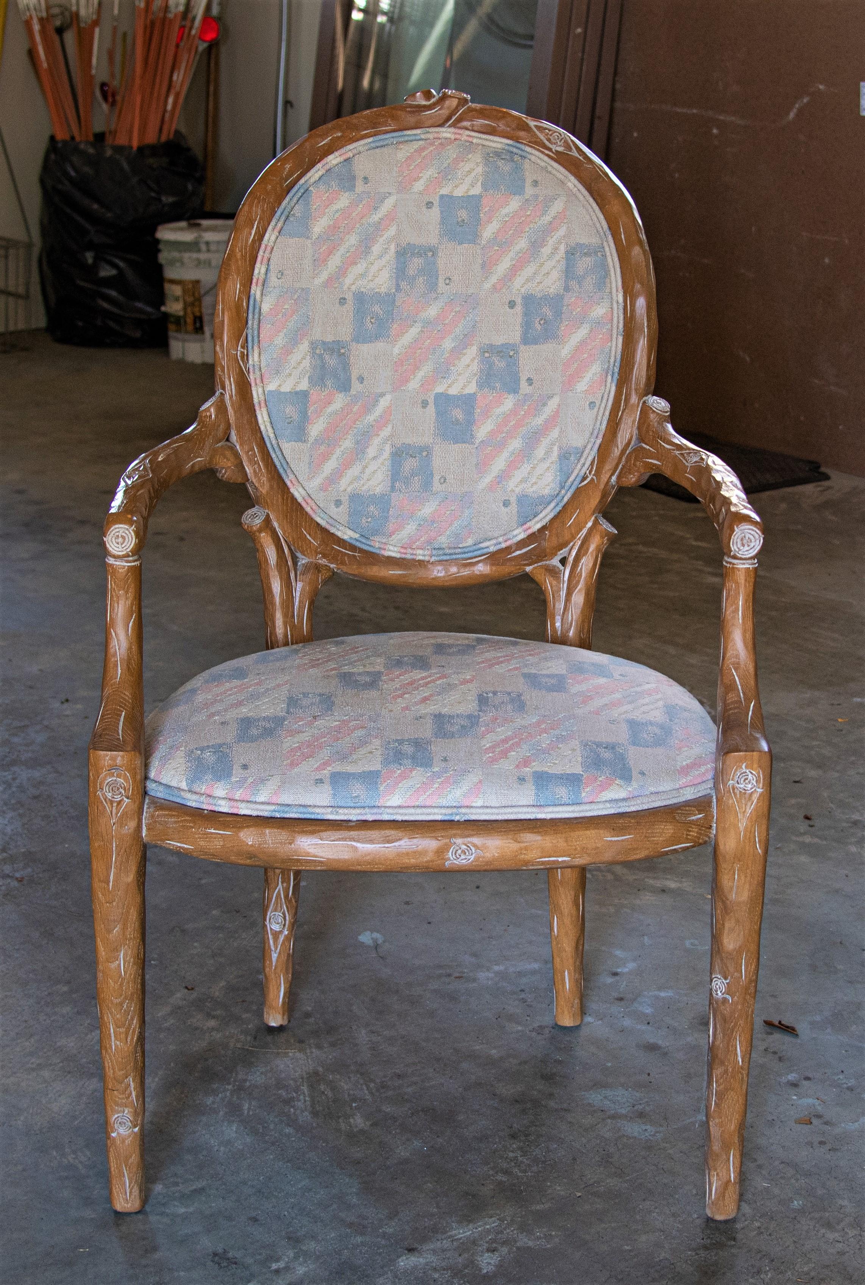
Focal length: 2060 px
physical length of the upholstered seat cushion located at column 428, row 733 = 0.54 m
the dark doormat located at column 746, row 469 distance to camera = 4.14 m
the upholstered seat cushion located at column 428, row 733 camera depth = 1.96 m
